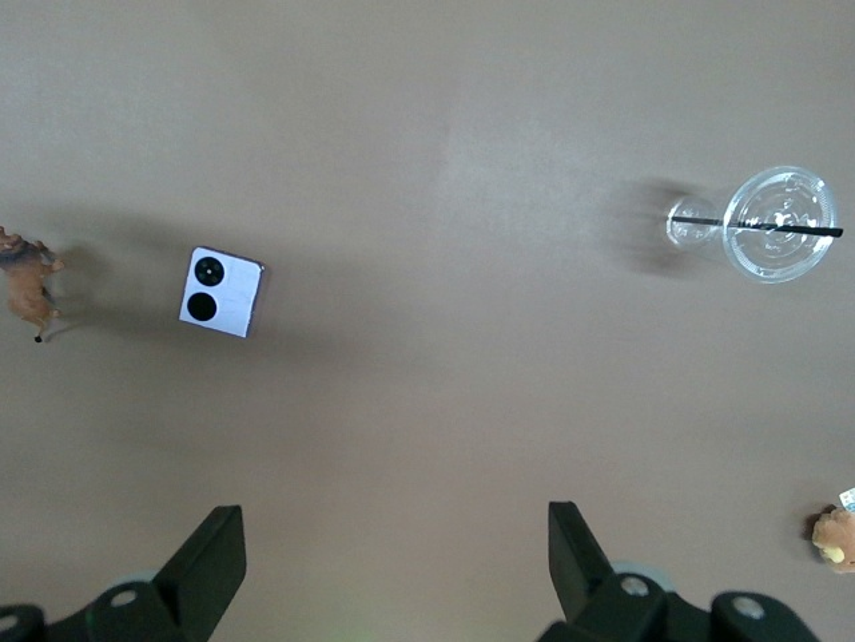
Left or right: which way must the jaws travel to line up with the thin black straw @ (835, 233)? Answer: right
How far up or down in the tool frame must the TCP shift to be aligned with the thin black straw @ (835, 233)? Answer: up: 0.101 m
